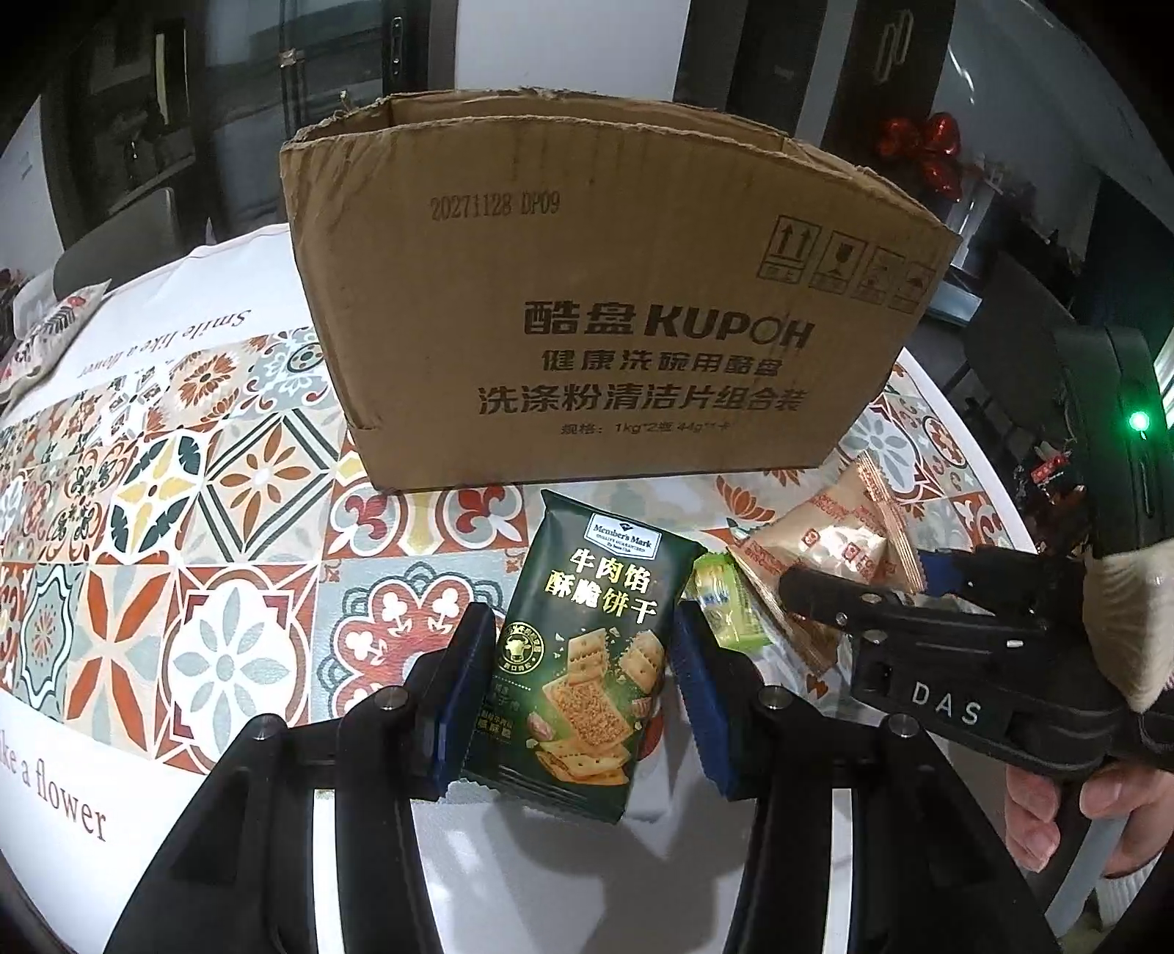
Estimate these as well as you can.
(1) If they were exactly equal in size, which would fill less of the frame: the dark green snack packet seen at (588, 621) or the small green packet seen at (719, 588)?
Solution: the small green packet
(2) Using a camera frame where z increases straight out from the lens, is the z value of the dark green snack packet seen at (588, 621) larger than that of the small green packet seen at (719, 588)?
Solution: no
